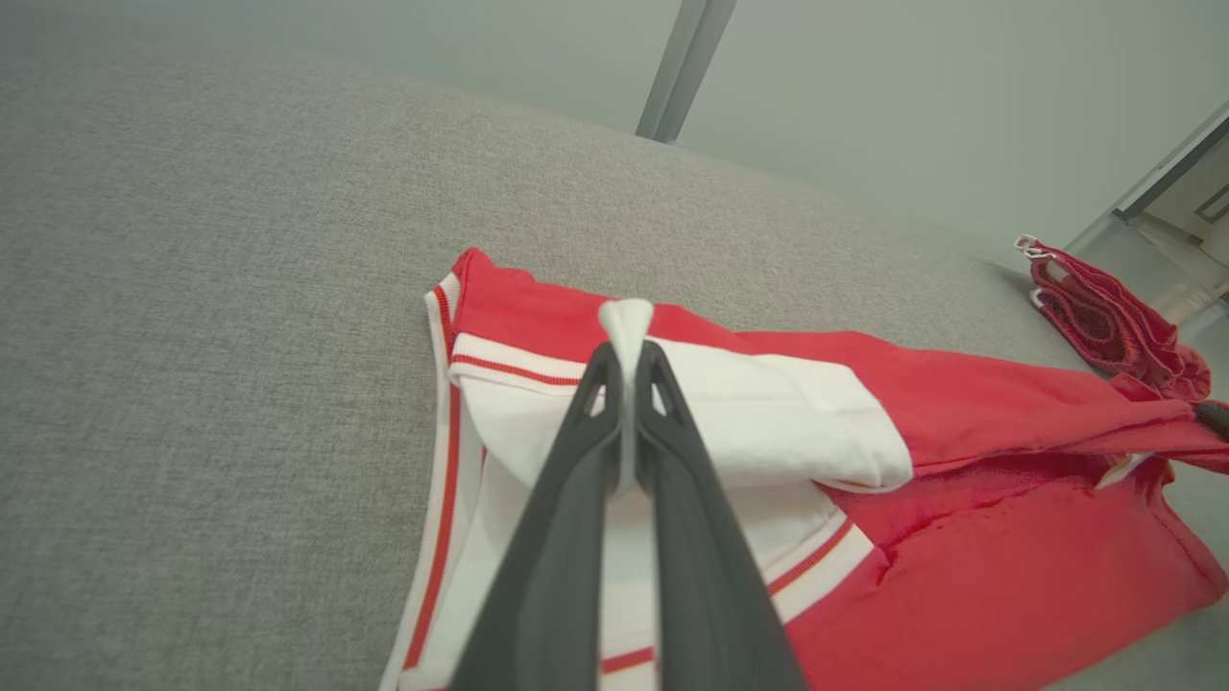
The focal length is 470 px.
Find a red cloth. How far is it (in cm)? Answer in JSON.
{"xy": [1116, 329], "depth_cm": 35.5}
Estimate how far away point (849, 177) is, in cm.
75.1
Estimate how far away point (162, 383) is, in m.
0.137
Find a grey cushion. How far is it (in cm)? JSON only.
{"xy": [250, 193], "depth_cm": 19.5}
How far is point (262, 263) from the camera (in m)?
0.175
